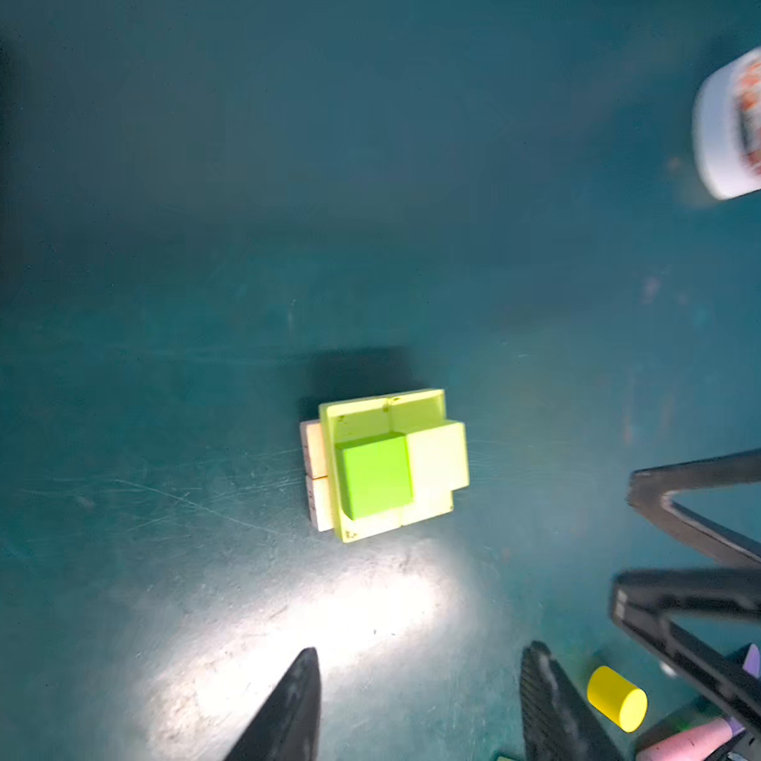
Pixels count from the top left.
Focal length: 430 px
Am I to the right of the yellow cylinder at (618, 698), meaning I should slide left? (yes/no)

No

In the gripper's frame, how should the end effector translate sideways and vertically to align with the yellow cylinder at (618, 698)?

Right by 0.147 m, then down by 0.231 m

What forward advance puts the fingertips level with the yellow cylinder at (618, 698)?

Approximately 0.129 m

